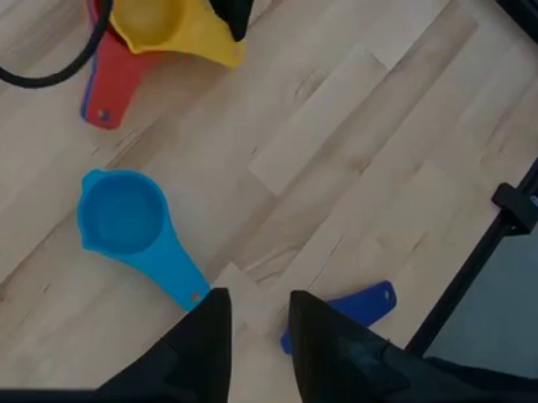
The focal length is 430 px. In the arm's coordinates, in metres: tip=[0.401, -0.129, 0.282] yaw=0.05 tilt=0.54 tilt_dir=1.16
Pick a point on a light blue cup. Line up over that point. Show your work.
Light blue cup: pixel (127, 230)
Going straight down, the gripper lands at: (160, 300)
Offset right in the picture ≈ -0.031 m
Offset up in the picture ≈ 0.060 m
Picture right, in the arm's axes = (cos(yaw), sin(yaw)) = (cos(0.05), sin(0.05)) = (0.999, 0.050)
Picture up, in the arm's axes = (-sin(yaw), cos(yaw)) = (-0.050, 0.999)
Move = offset right × picture right + offset up × picture up = -0.031 × (0.999, 0.050) + 0.060 × (-0.050, 0.999) = (-0.034, 0.058) m
New position = tip + move = (0.401, -0.129) + (-0.034, 0.058) = (0.367, -0.071) m
Distance to move = √((-0.034)² + 0.058²) = 0.067 m
Lined up to begin with (within 0.02 m)? 0.067 ≥ 0.02, so no
